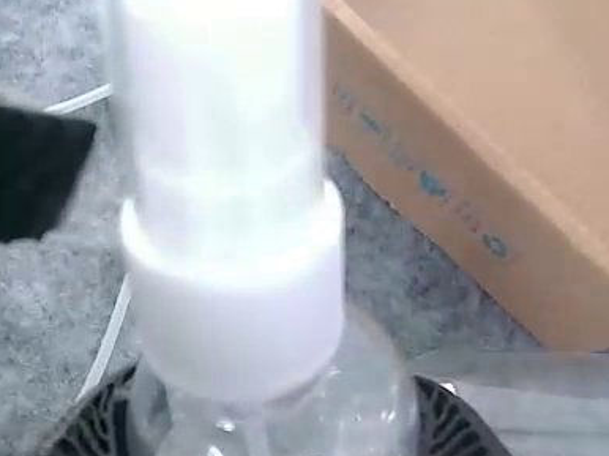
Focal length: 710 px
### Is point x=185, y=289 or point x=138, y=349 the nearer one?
Point x=185, y=289

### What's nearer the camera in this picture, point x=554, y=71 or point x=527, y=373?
Point x=527, y=373

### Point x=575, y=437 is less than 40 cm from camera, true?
Yes

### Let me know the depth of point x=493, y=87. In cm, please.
23.7 cm

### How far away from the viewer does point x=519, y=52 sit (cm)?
24.3 cm

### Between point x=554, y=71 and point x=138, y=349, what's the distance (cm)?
16.1 cm

